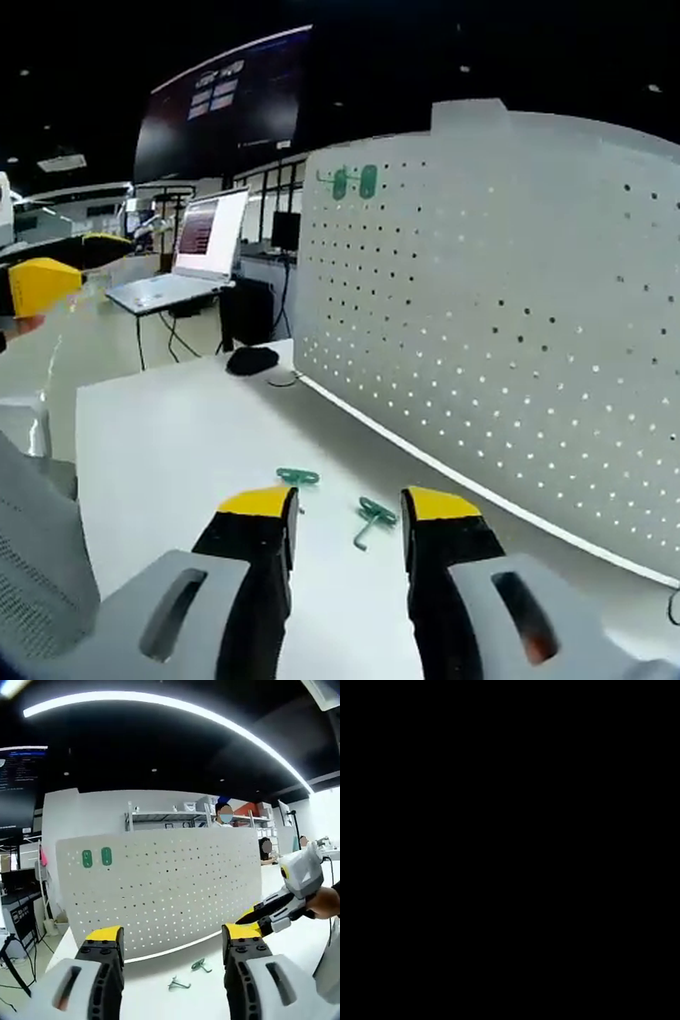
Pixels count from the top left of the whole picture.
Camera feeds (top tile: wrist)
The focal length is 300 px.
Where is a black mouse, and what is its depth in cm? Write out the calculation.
Position in the image: (255, 360)
Opposite edges: (228, 361), (278, 361)
Size in the image = 278 − 228 = 50 px
Physical size ≈ 9.4 cm
Distance = focal length × physical size ÷ size in the image = 300 × 9.4 ÷ 50 = 56.4 cm
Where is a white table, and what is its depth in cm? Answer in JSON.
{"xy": [171, 438], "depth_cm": 32.1}
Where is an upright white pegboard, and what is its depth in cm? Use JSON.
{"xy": [554, 326], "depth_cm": 20.7}
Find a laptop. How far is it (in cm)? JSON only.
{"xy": [180, 269], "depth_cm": 79.1}
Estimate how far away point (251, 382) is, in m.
0.485
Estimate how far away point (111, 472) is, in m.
0.241
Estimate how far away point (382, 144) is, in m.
0.295
